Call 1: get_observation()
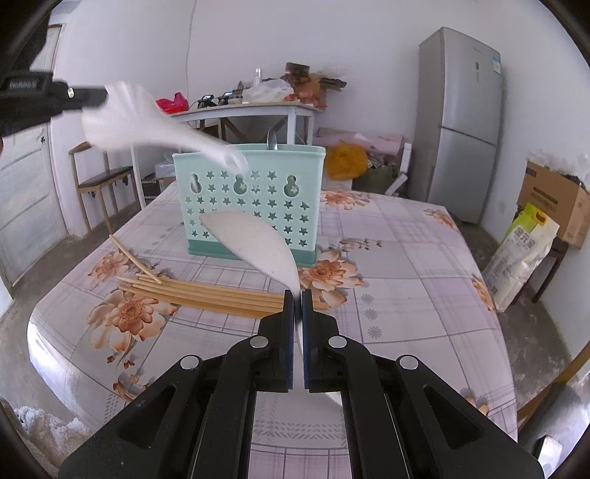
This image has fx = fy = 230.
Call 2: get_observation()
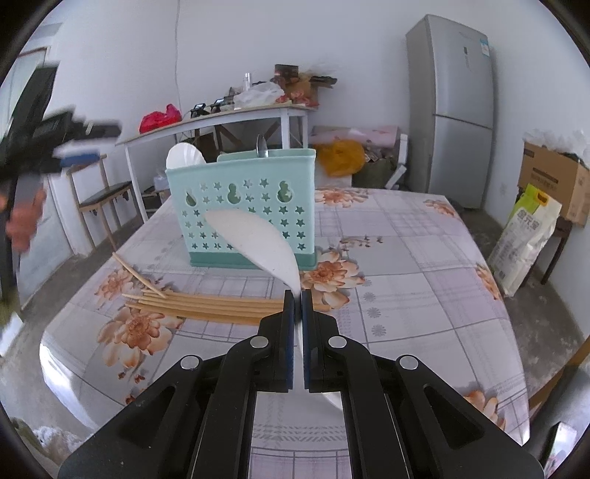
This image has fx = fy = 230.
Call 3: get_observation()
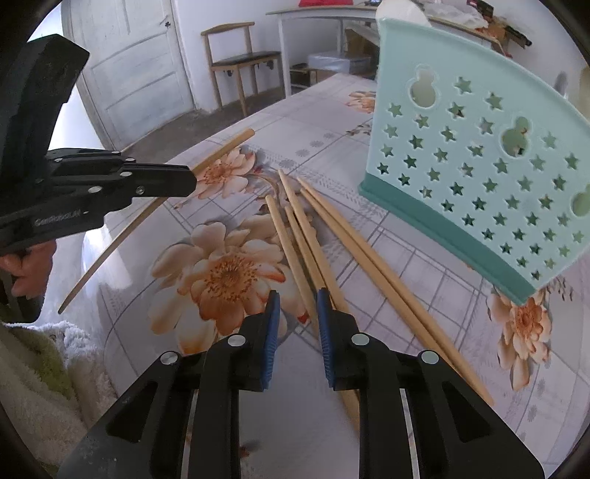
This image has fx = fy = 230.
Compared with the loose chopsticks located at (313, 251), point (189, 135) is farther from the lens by 1098 millimetres.
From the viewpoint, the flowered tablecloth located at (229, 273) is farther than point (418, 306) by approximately 24 millimetres.
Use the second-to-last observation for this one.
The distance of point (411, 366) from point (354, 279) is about 211 millimetres.
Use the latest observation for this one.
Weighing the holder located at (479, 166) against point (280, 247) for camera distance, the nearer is the holder located at (479, 166).
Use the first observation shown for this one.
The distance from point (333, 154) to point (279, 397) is 1694 millimetres.
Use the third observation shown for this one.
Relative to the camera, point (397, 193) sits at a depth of 159 millimetres.
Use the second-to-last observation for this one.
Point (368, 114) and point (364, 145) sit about 414 millimetres from each other.
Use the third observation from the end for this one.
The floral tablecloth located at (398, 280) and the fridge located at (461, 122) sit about 1654 millimetres from each other.
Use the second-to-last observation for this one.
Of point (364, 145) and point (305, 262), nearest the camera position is point (305, 262).
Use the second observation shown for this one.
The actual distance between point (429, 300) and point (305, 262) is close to 160 millimetres.
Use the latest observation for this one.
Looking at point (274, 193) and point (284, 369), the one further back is point (274, 193).
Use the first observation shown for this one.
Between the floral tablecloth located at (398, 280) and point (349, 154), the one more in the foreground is the floral tablecloth located at (398, 280).
